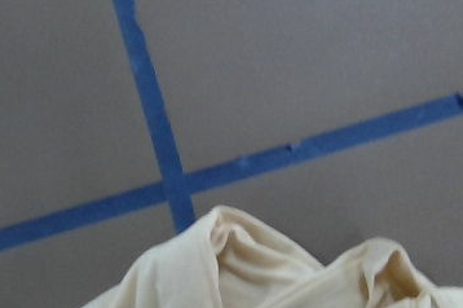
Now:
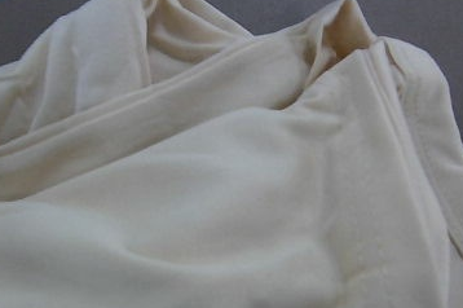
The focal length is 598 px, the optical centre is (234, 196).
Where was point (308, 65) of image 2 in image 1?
[363, 299]
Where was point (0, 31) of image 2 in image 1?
[95, 254]
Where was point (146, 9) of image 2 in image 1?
[218, 246]
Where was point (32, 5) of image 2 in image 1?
[121, 229]
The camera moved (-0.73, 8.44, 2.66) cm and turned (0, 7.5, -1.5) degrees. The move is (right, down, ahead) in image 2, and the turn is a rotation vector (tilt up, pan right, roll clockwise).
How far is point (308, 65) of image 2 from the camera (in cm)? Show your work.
Same point in image 1: (363, 299)
Lens distortion: small
Without the rotation = (363, 299) rotated by (0, -7.5, 1.5) degrees = (280, 299)
Shift in y = 299 - 65 = 234 px
Pixels from centre = 299 - 196 = 103 px
Depth = (focal length * move down - pixels from centre * move ahead) / shift = (598 * 8.44 - 103 * 2.66) / 234 = (5047.12 - 273.98) / 234 = 4773.14 / 234 = 20.4 cm
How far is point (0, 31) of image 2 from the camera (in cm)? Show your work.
Same point in image 1: (95, 254)
Lens distortion: small
Without the rotation = (95, 254) rotated by (0, -7.5, 1.5) degrees = (8, 251)
Shift in y = 251 - 31 = 220 px
Pixels from centre = 251 - 196 = 55 px
Depth = (focal length * move down - pixels from centre * move ahead) / shift = (598 * 8.44 - 55 * 2.66) / 220 = (5047.12 - 146.3) / 220 = 4900.82 / 220 = 22.3 cm
